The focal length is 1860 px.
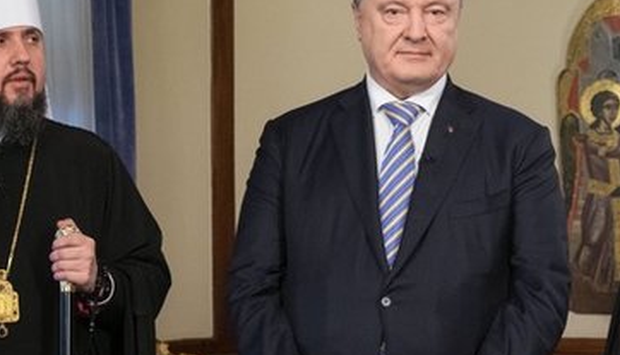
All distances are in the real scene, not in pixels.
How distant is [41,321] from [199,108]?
3545 millimetres

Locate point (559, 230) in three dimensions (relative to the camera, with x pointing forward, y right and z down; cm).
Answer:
(408, 55, 12)

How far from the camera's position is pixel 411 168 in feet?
13.6

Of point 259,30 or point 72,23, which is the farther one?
point 259,30

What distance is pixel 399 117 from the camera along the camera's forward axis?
419cm

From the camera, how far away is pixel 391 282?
13.1ft

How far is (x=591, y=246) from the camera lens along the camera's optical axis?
784cm

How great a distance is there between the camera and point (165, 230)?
752 cm

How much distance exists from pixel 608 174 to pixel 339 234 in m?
3.91

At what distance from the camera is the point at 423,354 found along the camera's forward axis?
395cm

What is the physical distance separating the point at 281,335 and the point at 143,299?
0.39m

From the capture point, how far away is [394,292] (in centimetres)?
400

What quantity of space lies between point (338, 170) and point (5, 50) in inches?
33.4

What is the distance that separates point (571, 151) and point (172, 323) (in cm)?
184

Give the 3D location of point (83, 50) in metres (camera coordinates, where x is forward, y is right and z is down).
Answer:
(6.51, -0.79, -0.44)

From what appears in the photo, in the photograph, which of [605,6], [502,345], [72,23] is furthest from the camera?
[605,6]

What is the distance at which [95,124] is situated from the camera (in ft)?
21.6

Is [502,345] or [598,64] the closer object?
[502,345]

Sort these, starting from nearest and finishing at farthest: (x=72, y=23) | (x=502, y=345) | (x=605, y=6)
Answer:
(x=502, y=345) → (x=72, y=23) → (x=605, y=6)

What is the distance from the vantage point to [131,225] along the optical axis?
14.5 ft

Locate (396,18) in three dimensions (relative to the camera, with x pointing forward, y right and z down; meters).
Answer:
(4.08, 0.19, -0.35)

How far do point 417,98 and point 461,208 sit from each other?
0.29m
